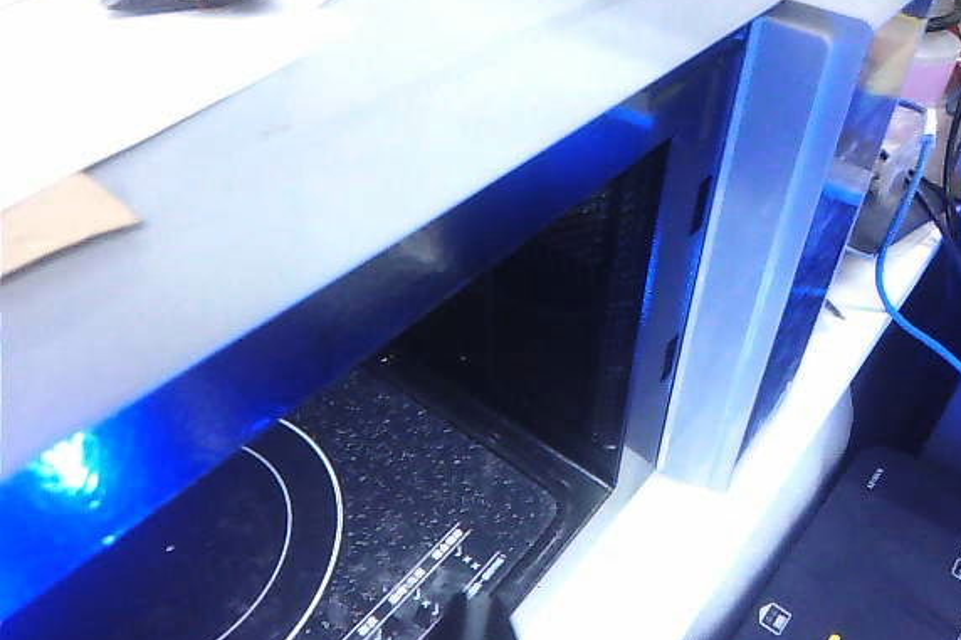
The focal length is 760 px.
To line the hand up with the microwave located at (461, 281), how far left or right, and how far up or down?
Left by 1.1cm and up by 0.3cm
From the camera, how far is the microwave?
16.4cm
